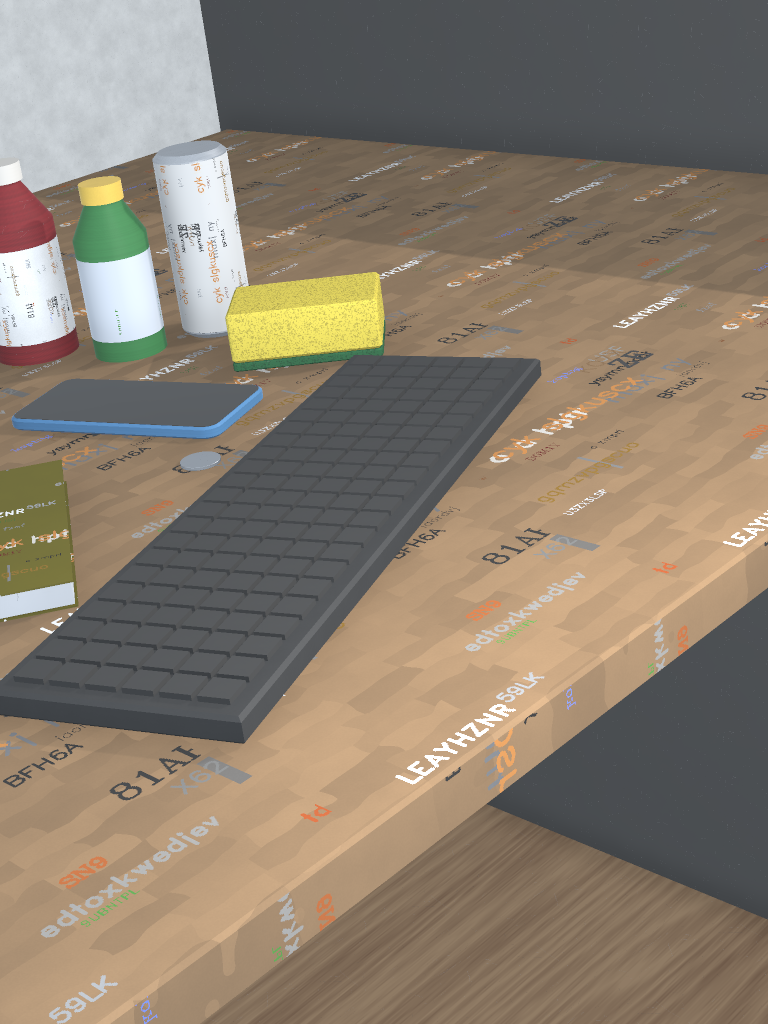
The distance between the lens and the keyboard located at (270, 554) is 85.9 cm.
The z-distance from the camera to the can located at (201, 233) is 120.7 cm.
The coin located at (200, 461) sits 102.3 cm from the camera.
